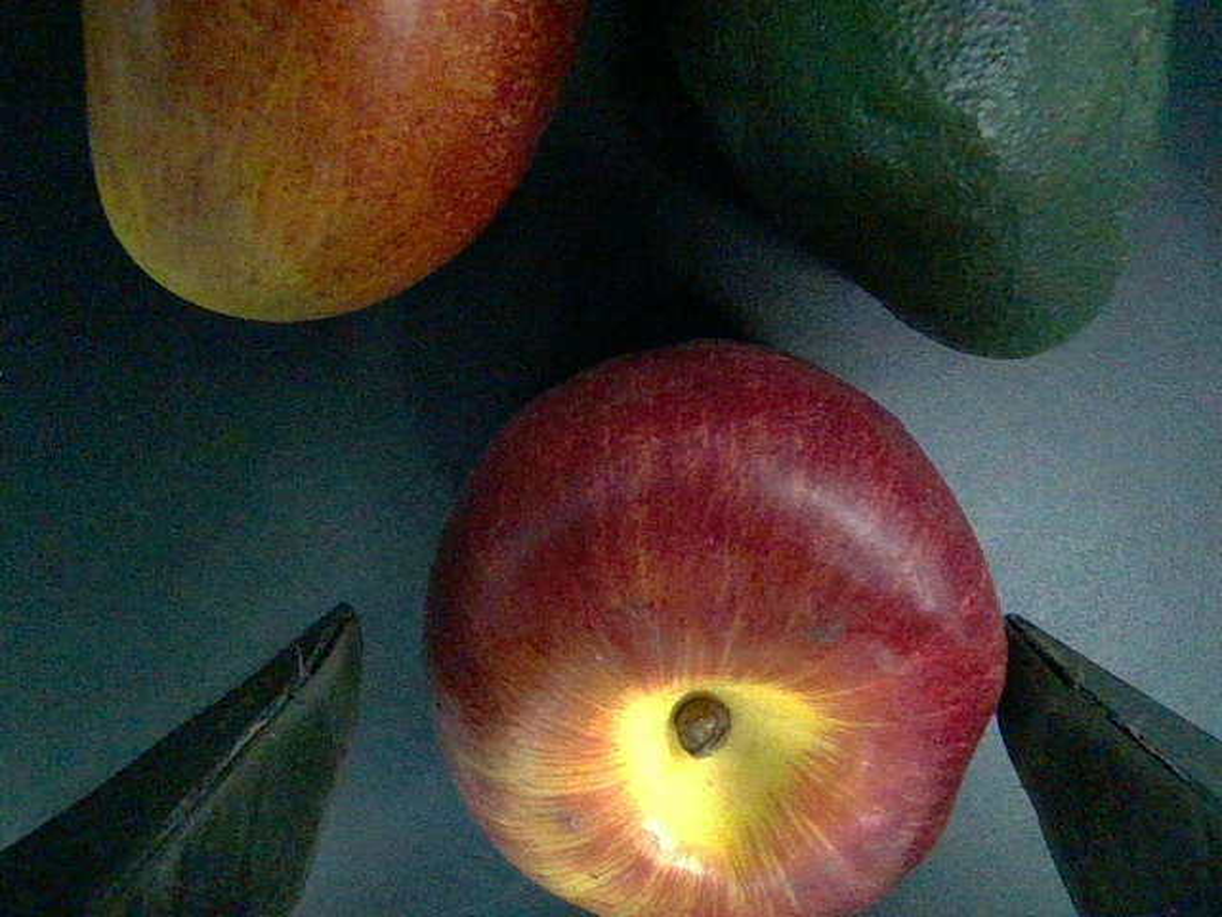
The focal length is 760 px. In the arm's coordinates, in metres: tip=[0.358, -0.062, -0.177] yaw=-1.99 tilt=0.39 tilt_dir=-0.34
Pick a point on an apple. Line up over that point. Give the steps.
Apple: pixel (716, 619)
Going straight down, the gripper lands at: (671, 638)
Offset right in the picture ~ 0.004 m
Offset up in the picture ~ 0.009 m
Picture right, in the arm's axes = (cos(yaw), sin(yaw)) = (cos(-1.99), sin(-1.99)) = (-0.407, -0.913)
Picture up, in the arm's axes = (-sin(yaw), cos(yaw)) = (0.913, -0.407)
Move = offset right * picture right + offset up * picture up = 0.004 * (-0.407, -0.913) + 0.009 * (0.913, -0.407) = (0.007, -0.007) m
Goal = tip + move = (0.358, -0.062) + (0.007, -0.007) = (0.365, -0.069) m
Distance to move = sqrt(0.007**2 + (-0.007)**2) = 0.010 m
Lined up before moving (within 0.02 m)? 0.010 < 0.02, so yes
